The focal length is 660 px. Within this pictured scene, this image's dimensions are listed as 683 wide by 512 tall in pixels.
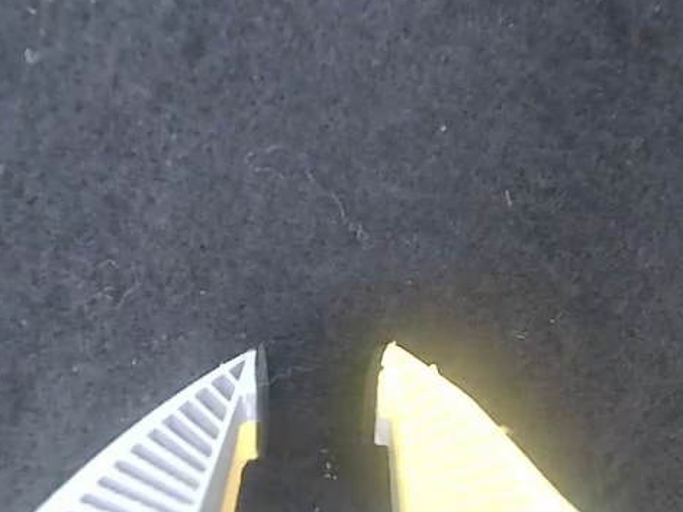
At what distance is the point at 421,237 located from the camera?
0.114 m

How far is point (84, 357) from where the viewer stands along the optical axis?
0.357ft

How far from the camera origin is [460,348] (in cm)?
12.0

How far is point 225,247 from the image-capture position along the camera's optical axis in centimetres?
10.9

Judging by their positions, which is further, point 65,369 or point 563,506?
point 65,369

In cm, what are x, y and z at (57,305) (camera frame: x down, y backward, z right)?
(0.8, -10.6, -4.6)

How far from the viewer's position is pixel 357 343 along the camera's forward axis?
0.116 meters

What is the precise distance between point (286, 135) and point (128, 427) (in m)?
0.056

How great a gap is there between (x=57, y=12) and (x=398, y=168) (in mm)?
57

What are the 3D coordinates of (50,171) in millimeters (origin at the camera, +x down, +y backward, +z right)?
(-13, -102, -45)

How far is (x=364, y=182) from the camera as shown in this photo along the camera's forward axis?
11.1 centimetres

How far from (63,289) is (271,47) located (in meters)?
0.051

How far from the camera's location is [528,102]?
113 mm

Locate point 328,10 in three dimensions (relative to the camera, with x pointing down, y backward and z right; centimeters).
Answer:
(-3.8, -10.4, -0.2)

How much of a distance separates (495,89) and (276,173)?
0.128ft

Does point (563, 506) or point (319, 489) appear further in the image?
point (319, 489)

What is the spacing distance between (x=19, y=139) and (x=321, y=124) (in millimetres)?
46

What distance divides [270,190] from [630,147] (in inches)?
2.50

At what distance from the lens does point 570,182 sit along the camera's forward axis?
0.383 feet

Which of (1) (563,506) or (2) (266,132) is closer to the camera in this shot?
(1) (563,506)

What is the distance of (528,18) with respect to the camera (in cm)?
11.0
